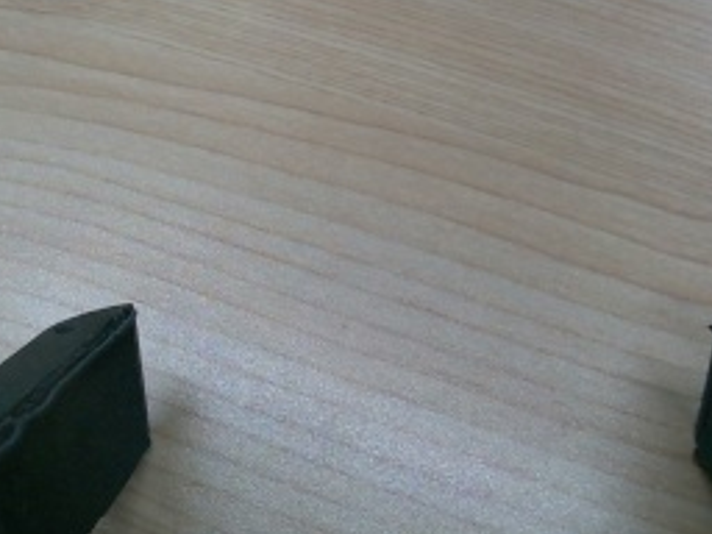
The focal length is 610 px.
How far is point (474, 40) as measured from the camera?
0.457ft

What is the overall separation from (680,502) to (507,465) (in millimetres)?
27

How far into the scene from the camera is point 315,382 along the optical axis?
10.2cm

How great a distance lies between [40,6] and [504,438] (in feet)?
0.473

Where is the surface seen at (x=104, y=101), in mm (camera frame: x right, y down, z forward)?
(-54, -36, 133)

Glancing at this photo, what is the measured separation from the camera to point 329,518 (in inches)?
3.61

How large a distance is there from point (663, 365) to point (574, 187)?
0.125 feet

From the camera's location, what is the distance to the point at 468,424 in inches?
3.85

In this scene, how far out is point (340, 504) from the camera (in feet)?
0.304

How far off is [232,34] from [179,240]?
55 millimetres

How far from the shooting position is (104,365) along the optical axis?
0.074 m

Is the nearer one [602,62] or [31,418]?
[31,418]

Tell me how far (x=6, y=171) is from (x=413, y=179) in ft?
0.271

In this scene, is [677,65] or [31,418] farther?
[677,65]

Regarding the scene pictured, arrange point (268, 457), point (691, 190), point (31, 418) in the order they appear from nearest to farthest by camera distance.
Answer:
point (31, 418)
point (268, 457)
point (691, 190)

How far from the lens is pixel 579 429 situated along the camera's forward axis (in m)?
0.097

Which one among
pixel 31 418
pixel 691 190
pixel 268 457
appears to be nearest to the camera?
pixel 31 418

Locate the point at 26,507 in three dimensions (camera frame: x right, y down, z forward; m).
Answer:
(-0.033, 0.024, 0.060)

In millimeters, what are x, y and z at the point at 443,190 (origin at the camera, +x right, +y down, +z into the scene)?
(17, -15, 119)

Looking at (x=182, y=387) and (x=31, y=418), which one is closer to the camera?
(x=31, y=418)

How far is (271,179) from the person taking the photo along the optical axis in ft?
0.400

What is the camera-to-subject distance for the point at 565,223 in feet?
0.378
